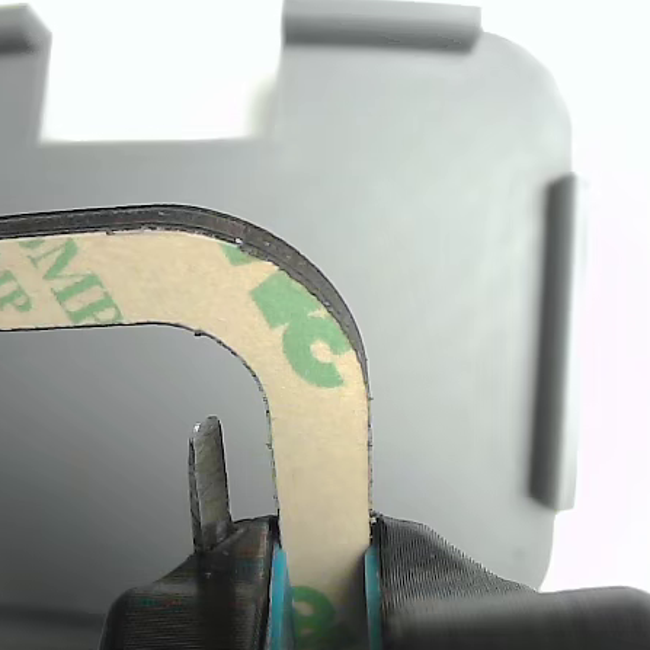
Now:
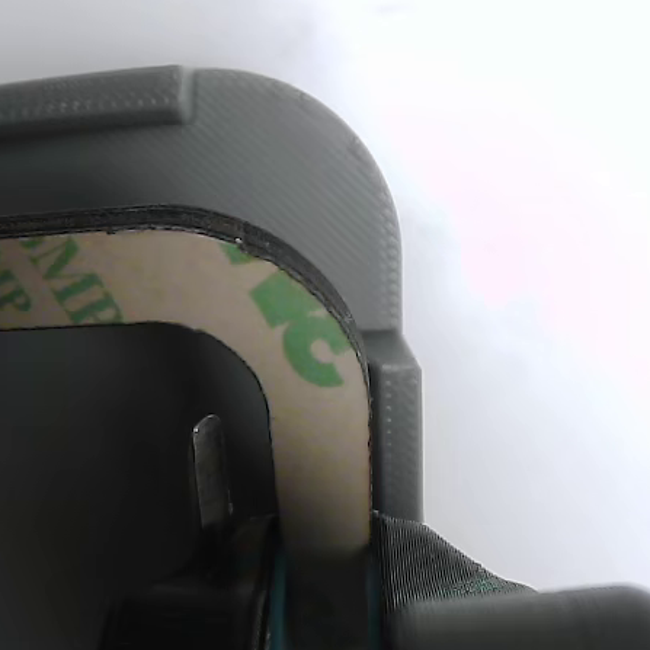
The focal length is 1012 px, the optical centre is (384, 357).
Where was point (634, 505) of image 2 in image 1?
out of view
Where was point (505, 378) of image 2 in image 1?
[613, 280]
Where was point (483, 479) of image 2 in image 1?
[598, 349]
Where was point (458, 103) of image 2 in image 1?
[586, 103]
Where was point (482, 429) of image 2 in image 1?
[598, 314]
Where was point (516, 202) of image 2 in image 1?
[621, 167]
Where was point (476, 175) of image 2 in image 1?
[596, 147]
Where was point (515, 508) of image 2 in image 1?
[619, 374]
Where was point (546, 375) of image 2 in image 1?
[639, 281]
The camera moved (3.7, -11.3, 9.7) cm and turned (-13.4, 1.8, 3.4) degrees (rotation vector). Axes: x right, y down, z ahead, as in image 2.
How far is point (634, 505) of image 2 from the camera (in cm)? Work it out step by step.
In image 1: out of view, so can't triangulate
Estimated depth ≈ 23.7 cm
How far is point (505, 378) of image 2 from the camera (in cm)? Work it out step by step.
In image 1: (613, 280)
Lens distortion: too large to triangulate
Estimated depth ≈ 22.5 cm
